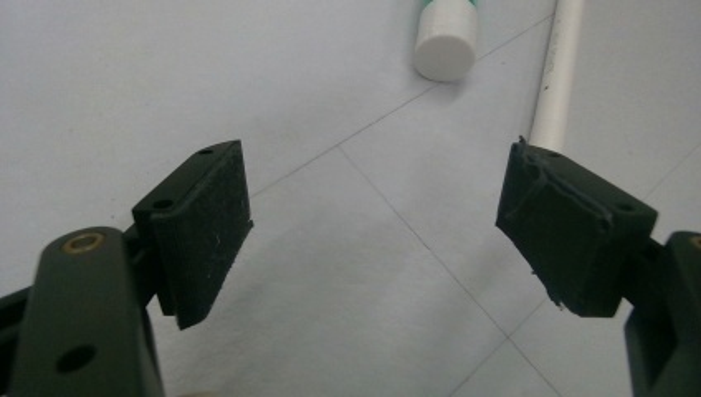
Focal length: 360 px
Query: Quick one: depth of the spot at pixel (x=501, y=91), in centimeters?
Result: About 16.3 cm.
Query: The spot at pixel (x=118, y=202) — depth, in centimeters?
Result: I'd estimate 12.8 cm.
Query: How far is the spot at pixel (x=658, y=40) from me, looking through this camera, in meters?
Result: Depth: 0.185 m.
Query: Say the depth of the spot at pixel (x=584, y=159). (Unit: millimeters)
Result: Roughly 148 mm.
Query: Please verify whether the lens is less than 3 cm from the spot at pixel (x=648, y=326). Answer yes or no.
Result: No
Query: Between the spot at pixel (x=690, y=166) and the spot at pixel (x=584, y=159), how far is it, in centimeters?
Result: Best guess: 4.5 cm.
